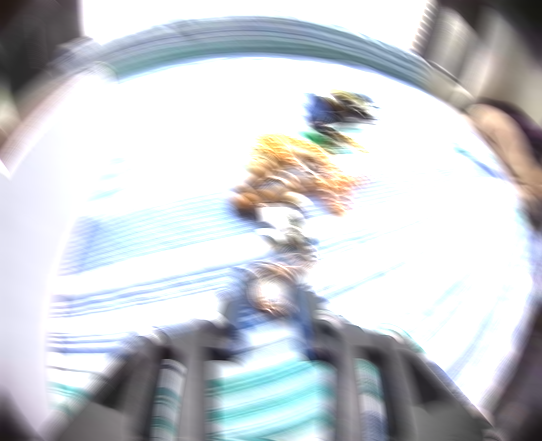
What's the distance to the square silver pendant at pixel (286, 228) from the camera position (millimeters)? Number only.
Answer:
139
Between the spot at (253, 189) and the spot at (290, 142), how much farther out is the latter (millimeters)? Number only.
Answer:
35
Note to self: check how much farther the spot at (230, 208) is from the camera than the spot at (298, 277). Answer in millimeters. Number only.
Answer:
44
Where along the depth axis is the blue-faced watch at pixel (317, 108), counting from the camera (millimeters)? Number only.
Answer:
207
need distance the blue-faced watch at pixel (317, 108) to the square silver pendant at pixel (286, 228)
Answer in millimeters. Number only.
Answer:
157
